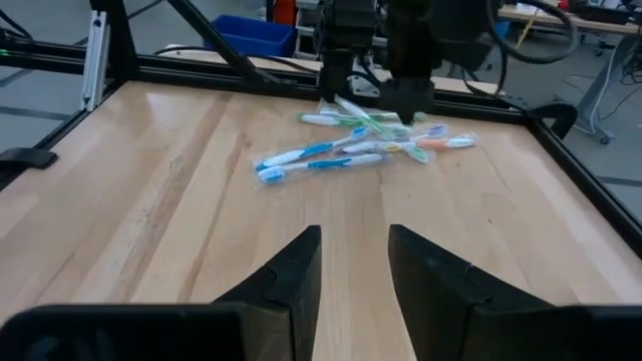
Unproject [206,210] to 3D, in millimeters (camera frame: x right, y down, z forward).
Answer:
(-128, 31, 356)

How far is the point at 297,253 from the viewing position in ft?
0.264

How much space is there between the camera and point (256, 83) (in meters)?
0.557

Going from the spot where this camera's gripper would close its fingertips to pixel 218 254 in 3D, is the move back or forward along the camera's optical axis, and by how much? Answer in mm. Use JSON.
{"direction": "forward", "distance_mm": 205}

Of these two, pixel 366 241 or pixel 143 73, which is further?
pixel 143 73

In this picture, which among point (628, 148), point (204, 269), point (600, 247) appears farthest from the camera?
point (628, 148)

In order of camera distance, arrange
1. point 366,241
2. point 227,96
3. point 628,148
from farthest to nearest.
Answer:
point 628,148, point 227,96, point 366,241

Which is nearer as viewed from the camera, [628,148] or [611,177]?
[611,177]

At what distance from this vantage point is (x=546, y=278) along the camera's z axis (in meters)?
0.337

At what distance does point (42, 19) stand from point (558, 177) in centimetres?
375.6

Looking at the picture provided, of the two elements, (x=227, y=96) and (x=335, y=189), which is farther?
(x=227, y=96)

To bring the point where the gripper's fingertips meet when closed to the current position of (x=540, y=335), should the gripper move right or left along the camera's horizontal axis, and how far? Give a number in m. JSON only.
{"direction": "right", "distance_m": 0.018}

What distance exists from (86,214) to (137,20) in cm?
343.9

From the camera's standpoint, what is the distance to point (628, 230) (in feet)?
1.285

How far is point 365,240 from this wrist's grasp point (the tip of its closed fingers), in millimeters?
247

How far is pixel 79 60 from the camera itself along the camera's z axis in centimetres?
54.9

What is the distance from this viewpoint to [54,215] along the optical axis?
1.071 feet

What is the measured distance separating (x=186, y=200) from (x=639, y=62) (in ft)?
11.002

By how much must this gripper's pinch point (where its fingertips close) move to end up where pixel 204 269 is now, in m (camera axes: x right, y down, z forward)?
(-0.121, 0.063, 0.192)

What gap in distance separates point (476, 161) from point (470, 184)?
0.200 feet

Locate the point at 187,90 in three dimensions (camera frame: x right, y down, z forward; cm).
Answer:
(-23.1, -15.6, 55.0)

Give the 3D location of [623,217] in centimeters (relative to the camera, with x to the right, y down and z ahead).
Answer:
(37.9, 4.4, 40.2)

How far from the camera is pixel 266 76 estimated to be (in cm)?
55.8

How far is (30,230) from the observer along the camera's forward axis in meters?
0.310

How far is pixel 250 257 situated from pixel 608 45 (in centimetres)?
507.2

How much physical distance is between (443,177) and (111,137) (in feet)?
1.496

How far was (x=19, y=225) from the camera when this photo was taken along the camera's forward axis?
31.3cm
